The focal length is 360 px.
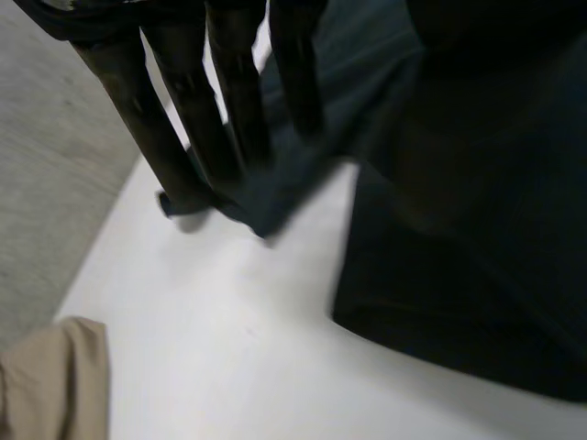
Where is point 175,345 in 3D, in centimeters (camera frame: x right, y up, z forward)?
(-11.3, -11.6, 34.2)

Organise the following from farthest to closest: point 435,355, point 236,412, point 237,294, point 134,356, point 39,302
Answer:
point 39,302
point 134,356
point 237,294
point 236,412
point 435,355

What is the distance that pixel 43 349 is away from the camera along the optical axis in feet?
1.281

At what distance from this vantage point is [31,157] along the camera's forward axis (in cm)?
60.4

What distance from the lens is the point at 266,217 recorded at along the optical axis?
0.327m

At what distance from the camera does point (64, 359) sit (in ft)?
1.254

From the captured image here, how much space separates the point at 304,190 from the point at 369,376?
0.168 m

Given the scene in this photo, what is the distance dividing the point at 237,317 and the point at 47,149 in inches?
21.12

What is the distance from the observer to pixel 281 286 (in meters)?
0.287

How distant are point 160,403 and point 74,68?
2.019ft

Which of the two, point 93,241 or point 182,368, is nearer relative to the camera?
point 182,368

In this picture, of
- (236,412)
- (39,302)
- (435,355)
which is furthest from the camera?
(39,302)

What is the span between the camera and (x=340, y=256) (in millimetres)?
261

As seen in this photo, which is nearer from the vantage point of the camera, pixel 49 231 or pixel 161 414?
pixel 161 414

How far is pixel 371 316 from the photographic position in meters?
0.219

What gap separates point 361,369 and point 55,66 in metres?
0.714

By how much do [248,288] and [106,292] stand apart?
0.308 m

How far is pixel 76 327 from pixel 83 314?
5.47 inches

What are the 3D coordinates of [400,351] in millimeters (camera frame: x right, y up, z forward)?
(60, -72, 202)

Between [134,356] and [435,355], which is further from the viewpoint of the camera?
[134,356]

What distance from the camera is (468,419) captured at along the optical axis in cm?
17.0

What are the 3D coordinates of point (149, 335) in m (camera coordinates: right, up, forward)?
(-0.154, -0.119, 0.380)

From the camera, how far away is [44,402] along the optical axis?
1.162 feet
